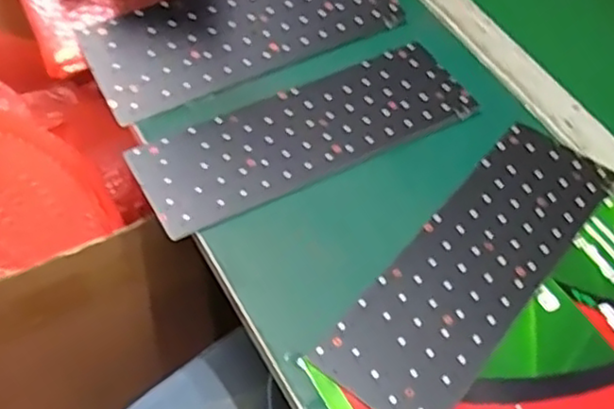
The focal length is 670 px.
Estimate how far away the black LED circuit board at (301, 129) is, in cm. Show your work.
Edge pixels: (147, 199), (446, 71)
Physical size ≈ 26.5 cm
Apparent size = √((446 - 147)² + (199 - 71)²) = 325 px
Distance = focal length · physical size / apparent size = 670 · 26.5 / 325 = 54.6 cm
